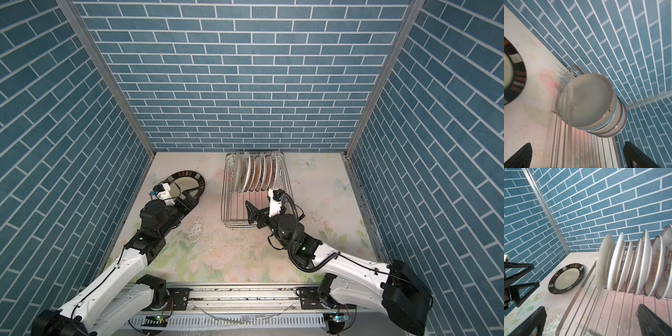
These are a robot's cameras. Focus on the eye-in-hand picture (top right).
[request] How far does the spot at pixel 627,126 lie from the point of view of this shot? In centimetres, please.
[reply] 83.3
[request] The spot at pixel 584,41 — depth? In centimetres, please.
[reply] 48.8
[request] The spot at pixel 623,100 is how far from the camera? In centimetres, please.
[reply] 86.9
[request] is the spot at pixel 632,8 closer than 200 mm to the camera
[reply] no
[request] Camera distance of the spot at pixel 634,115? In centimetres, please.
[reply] 85.2
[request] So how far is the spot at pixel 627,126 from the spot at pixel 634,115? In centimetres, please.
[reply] 11.2
